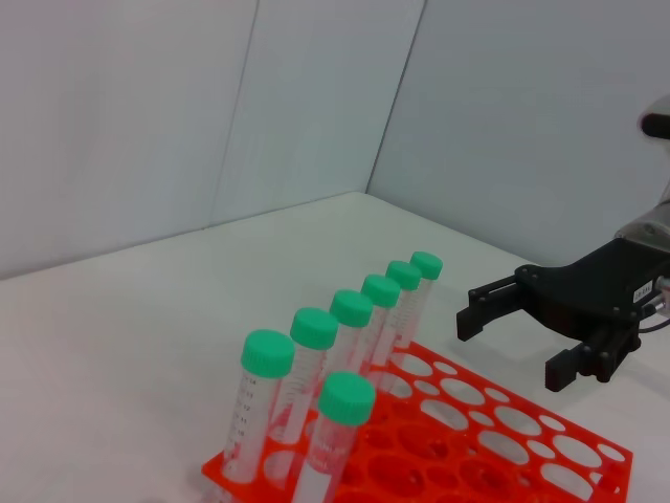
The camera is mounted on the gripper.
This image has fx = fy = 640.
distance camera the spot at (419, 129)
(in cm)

approximately 94.0cm

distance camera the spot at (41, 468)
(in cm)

approximately 32.0cm

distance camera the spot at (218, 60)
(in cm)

approximately 57.6cm

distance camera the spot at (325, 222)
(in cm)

approximately 80.7cm

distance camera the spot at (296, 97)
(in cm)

approximately 71.5cm

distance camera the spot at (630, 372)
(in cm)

approximately 64.9cm

